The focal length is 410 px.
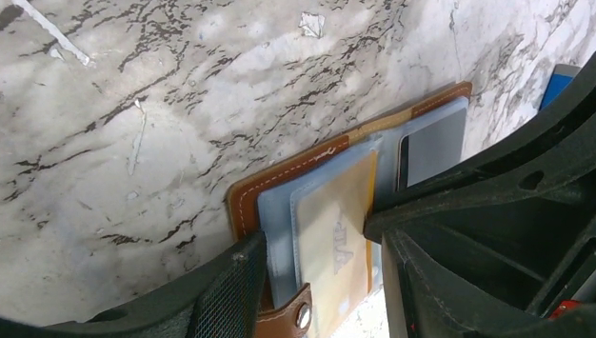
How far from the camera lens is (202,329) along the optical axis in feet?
0.264

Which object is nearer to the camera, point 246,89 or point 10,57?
point 10,57

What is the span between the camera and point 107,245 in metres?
0.118

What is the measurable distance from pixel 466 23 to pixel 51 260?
0.697 feet

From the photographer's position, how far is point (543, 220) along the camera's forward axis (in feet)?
0.487

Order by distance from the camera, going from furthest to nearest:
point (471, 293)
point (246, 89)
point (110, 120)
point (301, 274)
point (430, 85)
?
point (430, 85) > point (301, 274) > point (246, 89) > point (110, 120) > point (471, 293)

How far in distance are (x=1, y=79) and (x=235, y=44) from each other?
0.057 meters

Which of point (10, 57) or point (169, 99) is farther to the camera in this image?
point (169, 99)

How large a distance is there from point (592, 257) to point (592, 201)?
2.1 centimetres

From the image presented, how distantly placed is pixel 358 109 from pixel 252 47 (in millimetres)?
61

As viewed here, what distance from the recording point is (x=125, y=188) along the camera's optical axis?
0.116m

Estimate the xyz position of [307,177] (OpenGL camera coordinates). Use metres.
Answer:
(0.004, -0.003, -0.156)

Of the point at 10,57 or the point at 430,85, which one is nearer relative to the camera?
the point at 10,57

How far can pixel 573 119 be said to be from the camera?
5.75 inches

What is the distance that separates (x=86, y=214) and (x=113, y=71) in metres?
0.037

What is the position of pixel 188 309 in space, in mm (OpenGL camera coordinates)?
(-20, -27, -79)

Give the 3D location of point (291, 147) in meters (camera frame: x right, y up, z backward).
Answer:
(-0.002, 0.008, -0.155)

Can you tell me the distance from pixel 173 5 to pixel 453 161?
0.575 ft

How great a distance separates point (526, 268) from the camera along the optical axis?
0.514ft

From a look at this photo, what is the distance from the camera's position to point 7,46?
90mm

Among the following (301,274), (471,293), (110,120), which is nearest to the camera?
(471,293)

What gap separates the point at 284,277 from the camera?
0.160 m

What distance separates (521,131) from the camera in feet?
0.539
